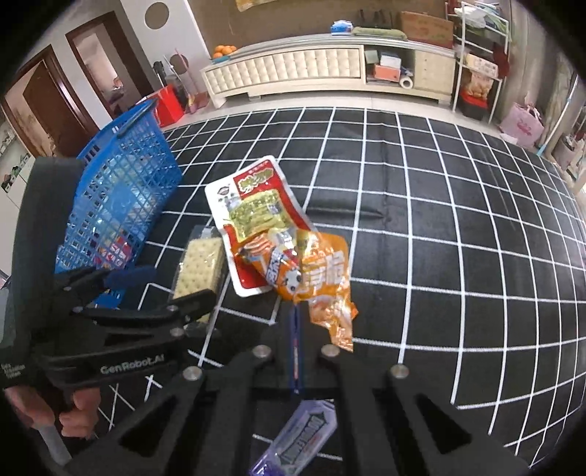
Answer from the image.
relative depth the spot at [281, 56] wrt the small purple sachet located at [297, 439] (cm): 93.1
the crinkled orange foil snack packet located at [324, 282] z distance from camera (cm): 13.5
real distance the crinkled orange foil snack packet located at [324, 282] to the spot at [275, 349] (cm): 6.1
the spot at [275, 349] depth estimate (cm): 8.4
the spot at [357, 252] camera depth (cm): 18.4
foreground pick, the spot at [191, 200] vs the spot at [245, 252]: spot at [245, 252]
the spot at [110, 320] depth (from camera) (cm): 8.3
the spot at [430, 177] observed depth (cm): 20.8
